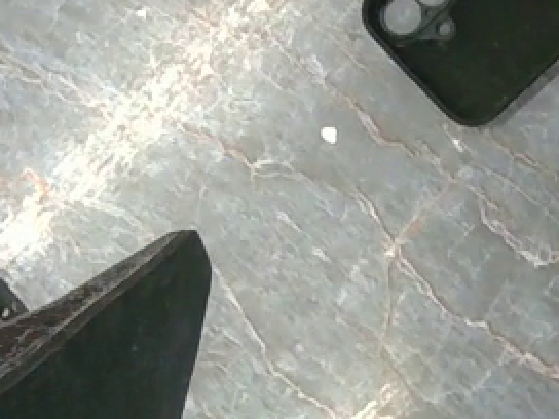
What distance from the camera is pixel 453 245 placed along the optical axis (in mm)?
376

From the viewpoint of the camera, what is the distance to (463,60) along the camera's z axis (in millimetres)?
368

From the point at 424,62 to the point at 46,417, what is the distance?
297 millimetres

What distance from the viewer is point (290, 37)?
0.39m

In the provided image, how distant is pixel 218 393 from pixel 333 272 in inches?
2.87

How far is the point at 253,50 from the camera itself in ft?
1.29

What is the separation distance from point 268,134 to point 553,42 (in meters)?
0.13

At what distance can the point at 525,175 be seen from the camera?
14.45 inches

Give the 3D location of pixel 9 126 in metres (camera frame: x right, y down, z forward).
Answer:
(-0.115, -0.038, 0.420)

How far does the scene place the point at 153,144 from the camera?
405mm

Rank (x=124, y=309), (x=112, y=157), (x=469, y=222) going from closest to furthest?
1. (x=124, y=309)
2. (x=469, y=222)
3. (x=112, y=157)

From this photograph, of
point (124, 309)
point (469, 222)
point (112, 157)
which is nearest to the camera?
point (124, 309)

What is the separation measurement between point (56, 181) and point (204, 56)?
0.09 metres

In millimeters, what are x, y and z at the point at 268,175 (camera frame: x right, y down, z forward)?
(-3, -15, 394)

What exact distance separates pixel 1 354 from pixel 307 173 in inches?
11.48

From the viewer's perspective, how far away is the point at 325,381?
39.2cm

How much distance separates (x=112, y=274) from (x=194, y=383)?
0.28 m

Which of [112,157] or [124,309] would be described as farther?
[112,157]

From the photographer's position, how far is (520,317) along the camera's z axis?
1.215 feet

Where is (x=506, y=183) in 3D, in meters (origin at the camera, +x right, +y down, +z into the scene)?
(0.097, -0.011, 0.369)

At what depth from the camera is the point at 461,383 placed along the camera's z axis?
14.88 inches
